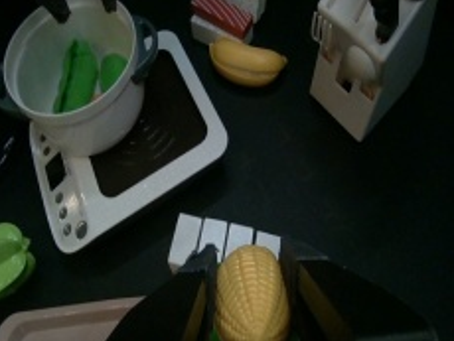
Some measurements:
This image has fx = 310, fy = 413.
Question: How long is the banana at x=241, y=64 please?
Answer: The span of the banana at x=241, y=64 along its longest direction is 0.079m.

Question: Along the viewing direction, how far away is the banana at x=241, y=64?
Answer: The banana at x=241, y=64 lies at roughly 0.338m from the camera.

